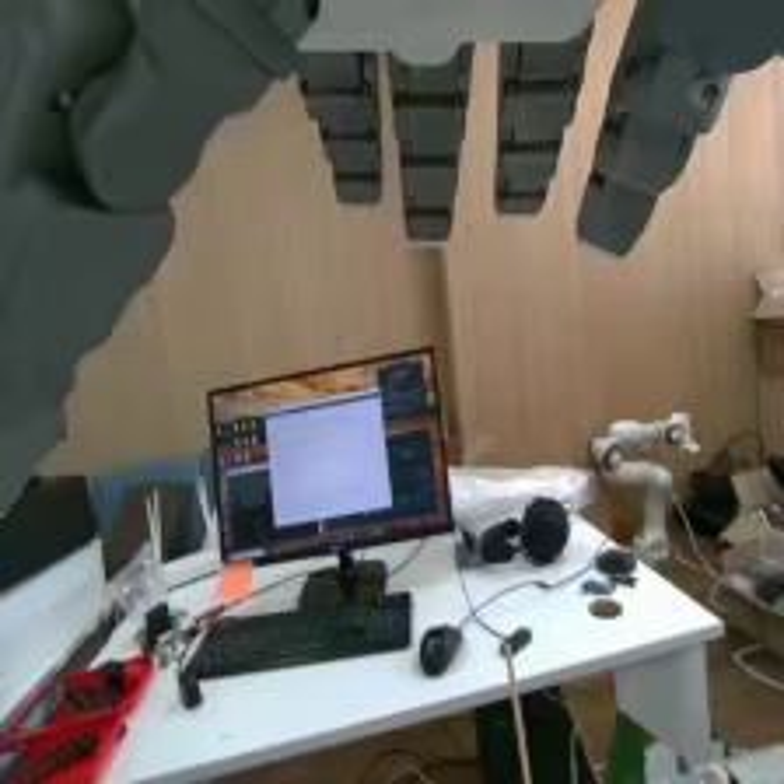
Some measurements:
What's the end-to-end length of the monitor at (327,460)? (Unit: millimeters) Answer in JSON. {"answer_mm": 511}
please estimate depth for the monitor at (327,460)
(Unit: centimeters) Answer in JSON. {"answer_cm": 107.7}
